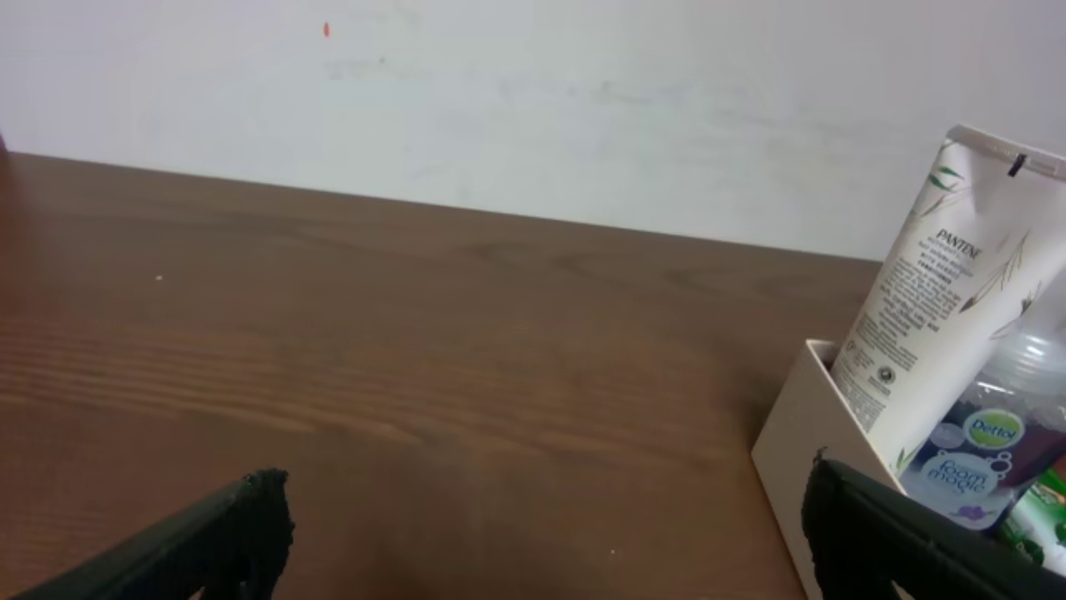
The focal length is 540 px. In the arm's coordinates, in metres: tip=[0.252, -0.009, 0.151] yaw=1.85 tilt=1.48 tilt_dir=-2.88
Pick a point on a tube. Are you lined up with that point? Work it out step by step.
Tube: pixel (975, 259)
Where the gripper would land if it went straight down: below the image
Offset right in the image ≈ 0.179 m
Offset up in the image ≈ 0.132 m
Image right, in the arm's axes = (cos(yaw), sin(yaw)) = (cos(1.85), sin(1.85)) = (-0.276, 0.961)
Image up, in the arm's axes = (-sin(yaw), cos(yaw)) = (-0.961, -0.276)
Move = offset right · image right + offset up · image up = 0.179 · (-0.276, 0.961) + 0.132 · (-0.961, -0.276) = (-0.176, 0.136) m
New position = tip + move = (0.252, -0.009) + (-0.176, 0.136) = (0.076, 0.127) m
Distance to move = √((-0.176)² + 0.136²) = 0.222 m
Lined up (within 0.02 m)? 0.222 ≥ 0.02, so no
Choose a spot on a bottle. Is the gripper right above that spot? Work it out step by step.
Bottle: pixel (993, 444)
Where the gripper would land if it went straight down: below the image
Offset right in the image ≈ 0.242 m
Offset up in the image ≈ 0.127 m
Image right, in the arm's axes = (cos(yaw), sin(yaw)) = (cos(1.85), sin(1.85)) = (-0.276, 0.961)
Image up, in the arm's axes = (-sin(yaw), cos(yaw)) = (-0.961, -0.276)
Move = offset right · image right + offset up · image up = 0.242 · (-0.276, 0.961) + 0.127 · (-0.961, -0.276) = (-0.189, 0.198) m
New position = tip + move = (0.252, -0.009) + (-0.189, 0.198) = (0.063, 0.189) m
Distance to move = √((-0.189)² + 0.198²) = 0.274 m
Lined up (within 0.02 m)? 0.274 ≥ 0.02, so no
